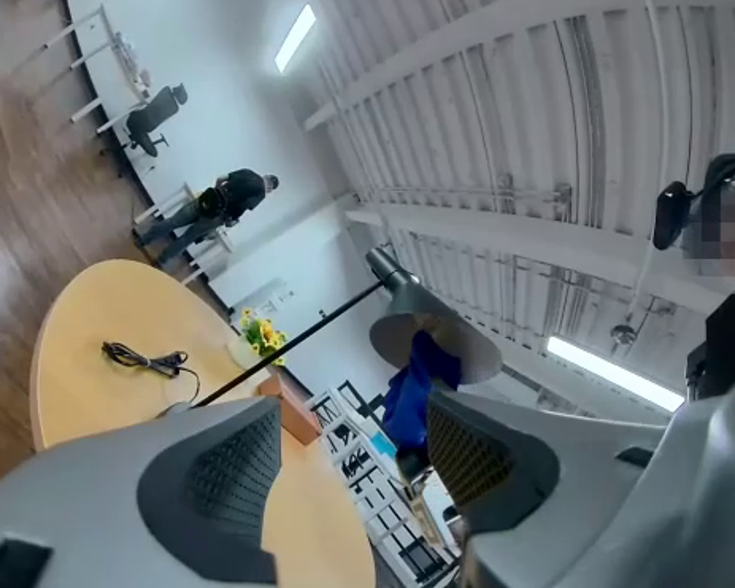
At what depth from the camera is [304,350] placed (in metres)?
4.791

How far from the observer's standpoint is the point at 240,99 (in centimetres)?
257.2

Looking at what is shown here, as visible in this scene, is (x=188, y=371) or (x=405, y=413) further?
(x=188, y=371)

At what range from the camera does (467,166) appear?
6.527 feet

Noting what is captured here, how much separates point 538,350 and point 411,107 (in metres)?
3.239

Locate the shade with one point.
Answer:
(442, 340)

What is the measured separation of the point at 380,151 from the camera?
109.97 inches

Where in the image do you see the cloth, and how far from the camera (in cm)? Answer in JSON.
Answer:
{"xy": [416, 388], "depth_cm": 24.1}

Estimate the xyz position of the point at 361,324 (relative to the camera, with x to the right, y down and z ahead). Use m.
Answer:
(-0.141, 0.698, 5.366)

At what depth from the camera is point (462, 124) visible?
1722 mm

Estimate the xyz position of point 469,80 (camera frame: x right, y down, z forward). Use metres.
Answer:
(0.822, -1.661, 1.382)

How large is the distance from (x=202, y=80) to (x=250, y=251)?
2.734 metres

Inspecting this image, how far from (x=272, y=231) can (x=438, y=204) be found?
2.623 m

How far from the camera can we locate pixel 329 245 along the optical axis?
13.783 feet

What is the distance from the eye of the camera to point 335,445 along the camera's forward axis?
346.7cm

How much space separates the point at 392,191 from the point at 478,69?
1.977 m

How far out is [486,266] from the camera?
2.639 meters

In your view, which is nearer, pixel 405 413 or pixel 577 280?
pixel 405 413

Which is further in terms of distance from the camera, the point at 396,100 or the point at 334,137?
the point at 334,137
